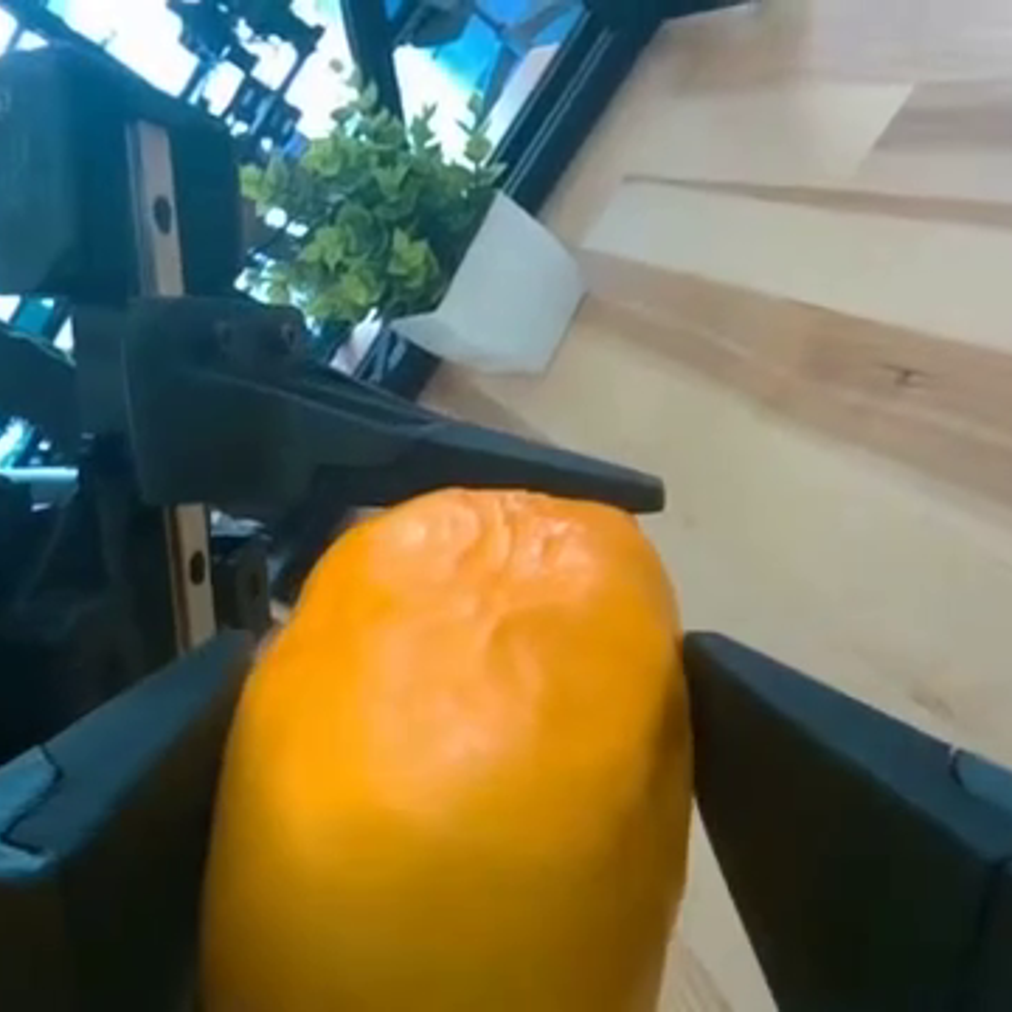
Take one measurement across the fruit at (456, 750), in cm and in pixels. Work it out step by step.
Actual size ≈ 4.5 cm
Edges: (229, 750), (690, 750)
Apparent size = 690 − 229 = 461 px
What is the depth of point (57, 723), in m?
0.144
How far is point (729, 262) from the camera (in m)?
0.360
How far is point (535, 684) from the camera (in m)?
0.082
